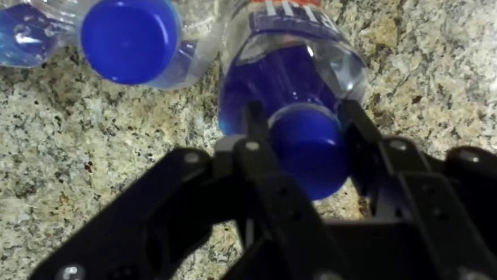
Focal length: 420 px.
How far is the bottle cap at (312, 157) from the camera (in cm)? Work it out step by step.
Real span ≈ 3.3 cm
Edge pixels: (297, 109), (326, 197)
Apparent span = √((326 - 297)² + (197 - 109)²) = 93 px
Depth = focal length · real span / apparent span = 420 · 3.3 / 93 = 14.9 cm
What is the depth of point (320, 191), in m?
0.15
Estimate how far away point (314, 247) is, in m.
0.08
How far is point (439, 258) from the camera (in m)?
0.07
